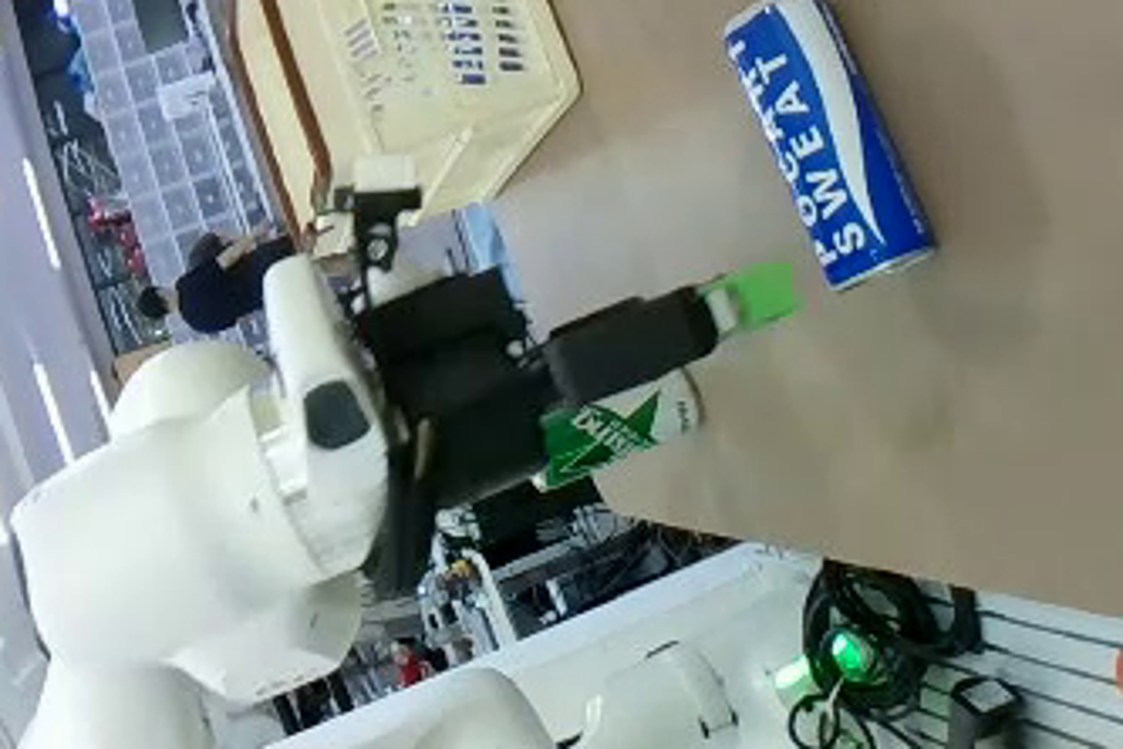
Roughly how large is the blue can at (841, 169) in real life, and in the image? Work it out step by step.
Real size ≈ 12.7 cm
Edges: (769, 4), (886, 270)
Size in the image = √((886 - 769)² + (270 - 4)²) = 291 px
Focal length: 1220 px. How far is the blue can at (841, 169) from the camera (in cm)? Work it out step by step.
Depth = focal length · real size / size in the image = 1220 · 12.7 / 291 = 53.2 cm
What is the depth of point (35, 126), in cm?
436.1
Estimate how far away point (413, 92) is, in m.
0.800
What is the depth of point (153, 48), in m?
4.271
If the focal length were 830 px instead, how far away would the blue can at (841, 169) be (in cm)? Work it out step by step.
Depth = focal length · real size / size in the image = 830 · 12.7 / 291 = 36.2 cm
